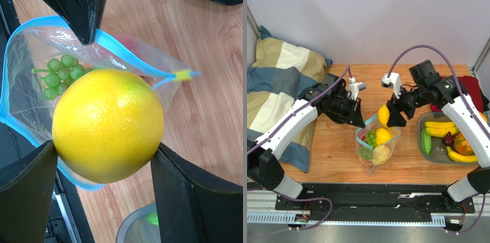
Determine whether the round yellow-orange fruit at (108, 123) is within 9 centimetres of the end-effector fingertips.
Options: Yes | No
Yes

